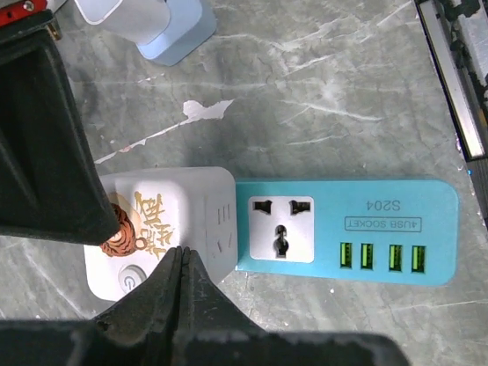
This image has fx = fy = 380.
Prompt: Passing an item from the spot of the metal rail seen at x=462, y=93 to the spot of the white cube seen at x=177, y=208, which image direction does it move: left or right?
Response: Left

Prompt: Suppose I mirror this picture across its horizontal axis. Would the metal rail seen at x=462, y=93 then appear on the left or right?
Response: Right

Prompt: Moving from the white cube seen at x=177, y=208 to the teal power strip seen at x=355, y=233, does the horizontal pixel coordinate increase?
Response: Yes

